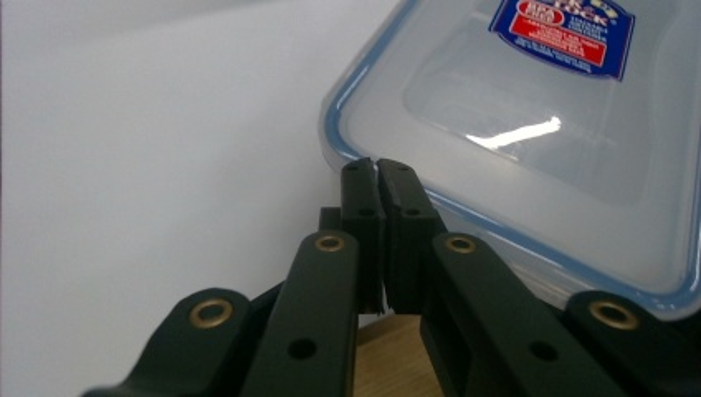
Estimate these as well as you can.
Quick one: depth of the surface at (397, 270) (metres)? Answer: Close to 0.086 metres.
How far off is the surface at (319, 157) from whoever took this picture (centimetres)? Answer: Maybe 18.8 centimetres.
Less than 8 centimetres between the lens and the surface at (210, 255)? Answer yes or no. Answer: no
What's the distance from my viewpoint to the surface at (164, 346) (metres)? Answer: That's 0.054 metres.
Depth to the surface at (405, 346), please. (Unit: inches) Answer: 6.5 inches, roughly.
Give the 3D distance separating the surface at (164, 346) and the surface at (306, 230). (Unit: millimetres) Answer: About 117 millimetres.
